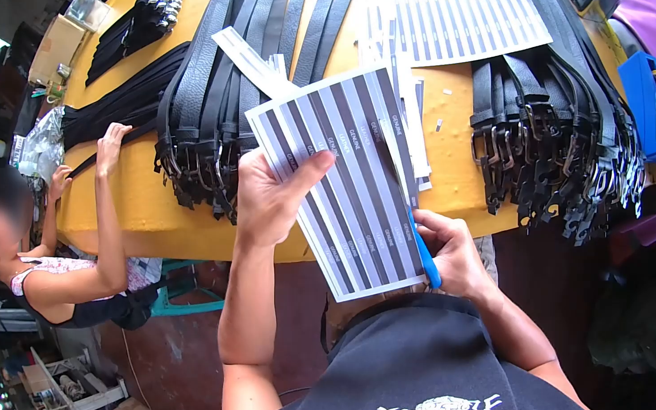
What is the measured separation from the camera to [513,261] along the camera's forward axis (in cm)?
103.4

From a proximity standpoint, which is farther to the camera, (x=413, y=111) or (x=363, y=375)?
(x=413, y=111)

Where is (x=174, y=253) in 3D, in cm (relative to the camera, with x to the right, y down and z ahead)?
(-35.2, 11.2, 55.2)

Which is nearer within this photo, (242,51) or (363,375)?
(363,375)

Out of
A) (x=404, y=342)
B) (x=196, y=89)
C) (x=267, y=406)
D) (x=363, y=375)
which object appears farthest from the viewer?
(x=196, y=89)

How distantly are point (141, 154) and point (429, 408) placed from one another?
736 millimetres

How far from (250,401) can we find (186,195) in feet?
1.214

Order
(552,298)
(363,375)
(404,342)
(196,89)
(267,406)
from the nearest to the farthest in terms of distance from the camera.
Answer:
(267,406) → (363,375) → (404,342) → (196,89) → (552,298)

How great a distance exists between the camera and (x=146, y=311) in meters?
0.836

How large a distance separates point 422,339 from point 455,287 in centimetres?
15.3

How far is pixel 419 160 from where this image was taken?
37.4cm

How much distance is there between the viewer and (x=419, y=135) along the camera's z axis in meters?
0.379

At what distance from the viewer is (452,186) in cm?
36.4

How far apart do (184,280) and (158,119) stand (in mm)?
1322

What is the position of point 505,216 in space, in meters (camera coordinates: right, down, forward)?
(0.273, 0.021, 0.362)

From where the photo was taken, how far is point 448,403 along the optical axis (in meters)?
0.213

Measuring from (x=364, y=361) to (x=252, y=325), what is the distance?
0.167 metres

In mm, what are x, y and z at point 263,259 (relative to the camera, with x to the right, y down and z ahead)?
(-64, 54, 264)

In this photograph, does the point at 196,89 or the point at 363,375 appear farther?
the point at 196,89

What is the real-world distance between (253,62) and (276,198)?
0.342 metres

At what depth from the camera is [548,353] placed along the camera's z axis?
0.831ft

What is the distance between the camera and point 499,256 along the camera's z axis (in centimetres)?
106.8

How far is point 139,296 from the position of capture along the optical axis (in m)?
0.722
